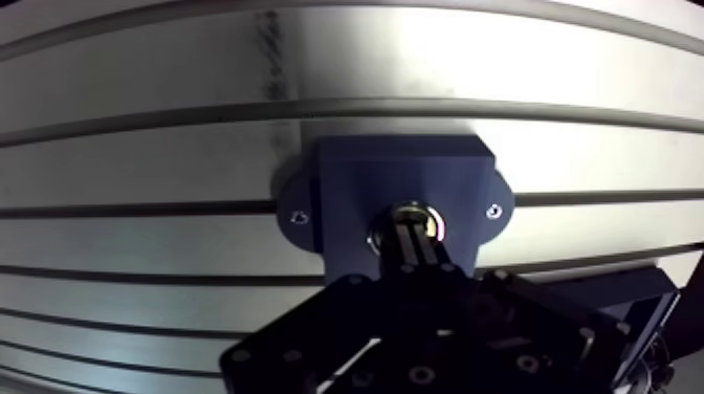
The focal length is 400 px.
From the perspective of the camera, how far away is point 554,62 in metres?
0.16

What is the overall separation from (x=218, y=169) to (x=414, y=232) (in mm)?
96

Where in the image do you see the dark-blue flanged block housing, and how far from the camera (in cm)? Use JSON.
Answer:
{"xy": [355, 178], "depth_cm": 16.4}

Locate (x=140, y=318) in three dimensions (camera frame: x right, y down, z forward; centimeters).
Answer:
(-13.4, 8.0, 24.4)

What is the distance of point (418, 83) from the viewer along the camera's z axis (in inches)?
6.59

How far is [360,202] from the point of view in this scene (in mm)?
170

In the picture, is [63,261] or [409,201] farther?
[63,261]

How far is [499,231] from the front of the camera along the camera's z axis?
0.20m

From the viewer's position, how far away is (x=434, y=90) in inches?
6.65

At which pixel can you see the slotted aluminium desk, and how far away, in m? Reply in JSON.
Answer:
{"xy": [157, 157], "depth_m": 0.184}

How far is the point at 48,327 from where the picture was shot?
0.841 feet

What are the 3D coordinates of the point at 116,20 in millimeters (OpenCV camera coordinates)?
(-102, -84, 152)

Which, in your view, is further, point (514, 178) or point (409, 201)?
point (514, 178)

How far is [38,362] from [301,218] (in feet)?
1.06

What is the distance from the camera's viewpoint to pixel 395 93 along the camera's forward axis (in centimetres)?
17.0

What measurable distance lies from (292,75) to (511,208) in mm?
124

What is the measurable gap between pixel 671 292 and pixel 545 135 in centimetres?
16.4

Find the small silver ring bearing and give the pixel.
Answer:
(433, 224)

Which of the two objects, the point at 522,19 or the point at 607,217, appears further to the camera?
the point at 607,217

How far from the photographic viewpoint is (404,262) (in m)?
0.14
